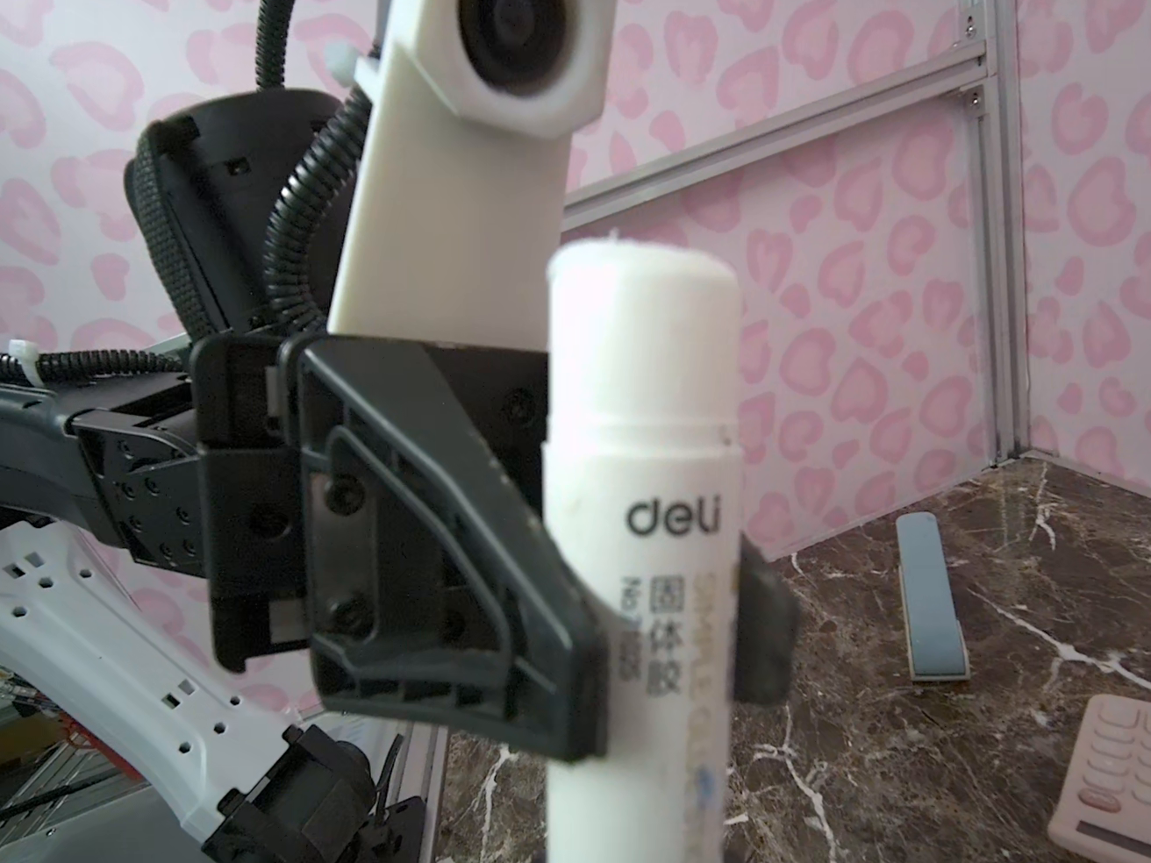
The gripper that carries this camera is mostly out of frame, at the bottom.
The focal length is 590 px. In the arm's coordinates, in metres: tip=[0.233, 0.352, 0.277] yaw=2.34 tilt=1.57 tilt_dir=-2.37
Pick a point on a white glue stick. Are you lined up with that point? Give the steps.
White glue stick: pixel (646, 306)
Where the gripper would land, going straight down: (620, 845)
Error right in the image ≈ 0.026 m
Error up in the image ≈ 0.001 m
Image right, in the arm's axes = (cos(yaw), sin(yaw)) = (cos(2.34), sin(2.34)) = (-0.696, 0.718)
Image up, in the arm's axes = (-sin(yaw), cos(yaw)) = (-0.718, -0.696)
Move = error right · image right + error up · image up = 0.026 · (-0.696, 0.718) + 0.001 · (-0.718, -0.696) = (-0.019, 0.018) m
Target = tip + move = (0.233, 0.352) + (-0.019, 0.018) = (0.214, 0.370) m
Length of the move = √((-0.019)² + 0.018²) = 0.026 m
Lined up (within 0.02 m)? 0.026 ≥ 0.02, so no
